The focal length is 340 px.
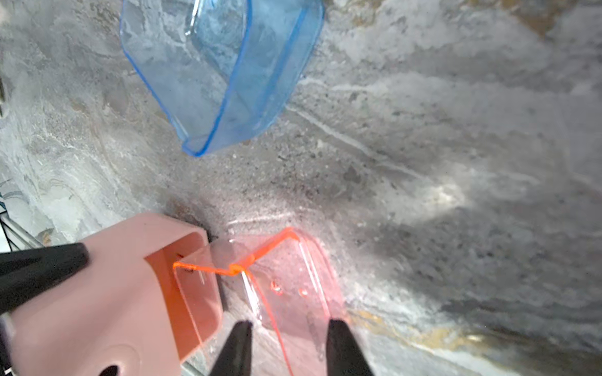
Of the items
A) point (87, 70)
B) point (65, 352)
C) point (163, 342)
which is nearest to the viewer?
point (65, 352)

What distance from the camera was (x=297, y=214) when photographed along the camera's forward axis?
0.424ft

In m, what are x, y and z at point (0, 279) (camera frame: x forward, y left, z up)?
(0.127, 0.110, -0.031)

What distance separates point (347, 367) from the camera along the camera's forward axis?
0.08 meters

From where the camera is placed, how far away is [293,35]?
0.09m

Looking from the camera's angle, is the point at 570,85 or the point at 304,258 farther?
the point at 304,258

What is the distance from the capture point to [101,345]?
0.13 metres

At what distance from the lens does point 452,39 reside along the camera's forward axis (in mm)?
77

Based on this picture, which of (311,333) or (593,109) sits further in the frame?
(311,333)

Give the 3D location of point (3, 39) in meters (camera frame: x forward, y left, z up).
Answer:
(0.285, 0.264, 0.123)

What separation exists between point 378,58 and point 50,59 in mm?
248

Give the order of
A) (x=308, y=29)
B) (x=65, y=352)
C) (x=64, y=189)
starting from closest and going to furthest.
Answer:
(x=308, y=29)
(x=65, y=352)
(x=64, y=189)

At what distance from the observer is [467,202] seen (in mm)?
89

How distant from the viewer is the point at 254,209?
14.4 centimetres

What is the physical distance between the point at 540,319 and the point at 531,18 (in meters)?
0.07

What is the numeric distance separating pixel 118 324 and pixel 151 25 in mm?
115

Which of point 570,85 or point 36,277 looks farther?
point 36,277

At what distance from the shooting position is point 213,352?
20.1 cm

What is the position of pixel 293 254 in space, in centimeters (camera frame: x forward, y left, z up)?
(13.8, 0.3, -2.3)

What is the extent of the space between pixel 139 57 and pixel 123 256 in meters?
0.09

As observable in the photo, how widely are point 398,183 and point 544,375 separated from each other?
0.06m

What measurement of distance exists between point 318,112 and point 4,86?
381mm

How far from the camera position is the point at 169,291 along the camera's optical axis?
0.15 m
